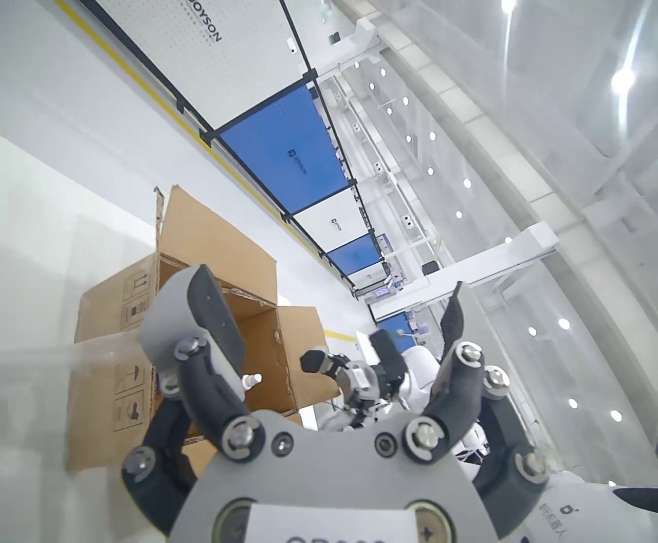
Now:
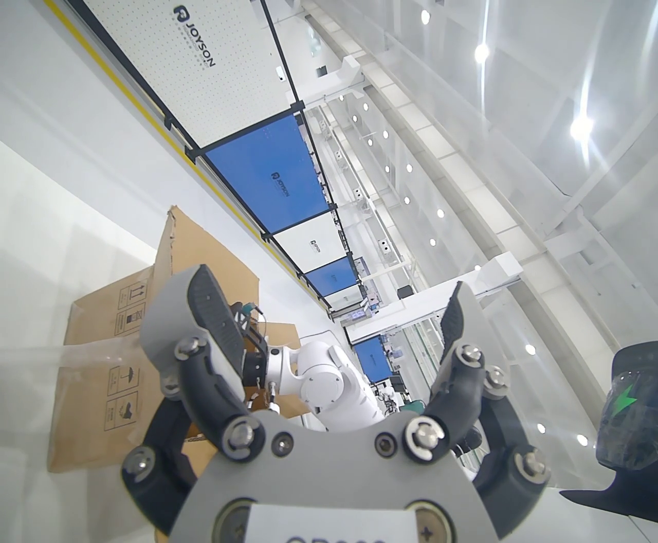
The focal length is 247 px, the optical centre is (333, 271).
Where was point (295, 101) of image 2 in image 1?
[307, 70]
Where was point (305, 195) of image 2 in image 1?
[323, 171]
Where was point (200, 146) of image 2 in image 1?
[214, 128]
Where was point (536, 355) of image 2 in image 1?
[570, 329]
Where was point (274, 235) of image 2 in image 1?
[294, 216]
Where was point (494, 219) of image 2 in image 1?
[527, 186]
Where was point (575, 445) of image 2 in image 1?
[608, 420]
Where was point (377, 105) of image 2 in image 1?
[396, 69]
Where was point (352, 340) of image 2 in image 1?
[377, 318]
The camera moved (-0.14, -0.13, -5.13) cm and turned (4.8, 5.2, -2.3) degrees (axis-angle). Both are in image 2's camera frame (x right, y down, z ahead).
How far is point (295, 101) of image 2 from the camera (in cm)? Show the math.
Same point in image 1: (307, 70)
Lens distortion: too large to triangulate
Depth ≈ 221.1 cm
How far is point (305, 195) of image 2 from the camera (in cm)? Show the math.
Same point in image 1: (323, 171)
Lens distortion: small
With the camera's turn undone = (323, 171) rotated by (-4.8, -5.2, 2.3) degrees = (305, 193)
Disparity in y = 193 − 195 = -2 px, too small to triangulate
Depth ≈ 318.1 cm
